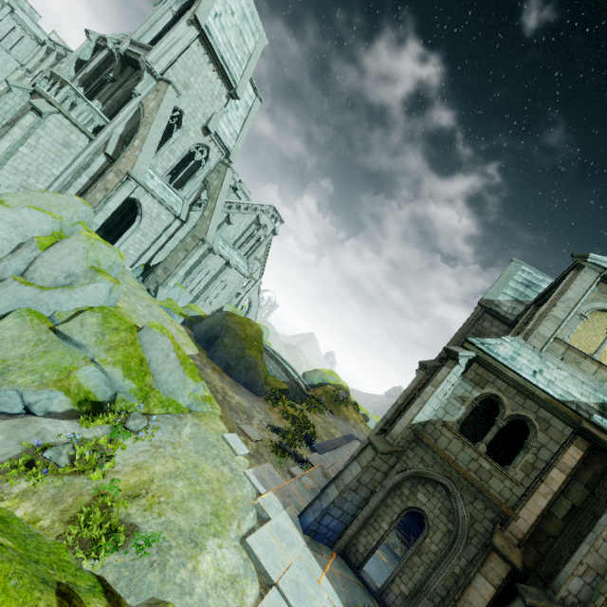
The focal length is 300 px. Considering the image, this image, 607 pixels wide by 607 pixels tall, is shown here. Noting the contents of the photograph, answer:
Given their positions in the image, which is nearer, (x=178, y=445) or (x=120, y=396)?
(x=178, y=445)

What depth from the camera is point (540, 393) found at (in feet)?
31.5

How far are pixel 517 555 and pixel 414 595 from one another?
10.9ft

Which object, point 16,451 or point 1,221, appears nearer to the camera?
point 16,451

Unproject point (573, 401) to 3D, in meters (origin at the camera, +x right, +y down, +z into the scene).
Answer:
(8.41, 3.06, 9.46)

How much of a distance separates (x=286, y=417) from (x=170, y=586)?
14.2 metres

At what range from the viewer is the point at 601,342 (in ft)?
35.3

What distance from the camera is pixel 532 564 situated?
8625 millimetres

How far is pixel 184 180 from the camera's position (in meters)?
26.7

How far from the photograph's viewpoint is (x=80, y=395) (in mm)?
10422

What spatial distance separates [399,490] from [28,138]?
25070 millimetres

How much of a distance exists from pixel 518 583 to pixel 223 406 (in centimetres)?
1204

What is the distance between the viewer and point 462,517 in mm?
9477

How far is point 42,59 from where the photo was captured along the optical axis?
127 feet

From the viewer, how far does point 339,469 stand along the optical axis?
18359mm

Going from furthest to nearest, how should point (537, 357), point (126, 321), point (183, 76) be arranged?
point (183, 76) → point (126, 321) → point (537, 357)

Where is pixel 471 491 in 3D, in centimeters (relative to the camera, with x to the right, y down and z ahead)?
(528, 591, 952)

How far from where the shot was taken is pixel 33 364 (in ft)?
34.0

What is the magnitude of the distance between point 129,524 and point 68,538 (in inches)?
43.6

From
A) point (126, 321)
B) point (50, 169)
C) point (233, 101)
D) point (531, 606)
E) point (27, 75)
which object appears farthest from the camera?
point (27, 75)

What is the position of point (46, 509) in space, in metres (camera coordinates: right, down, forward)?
(-5.48, 4.40, 6.48)

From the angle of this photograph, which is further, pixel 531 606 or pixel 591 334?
pixel 591 334

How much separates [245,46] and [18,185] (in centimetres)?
1802
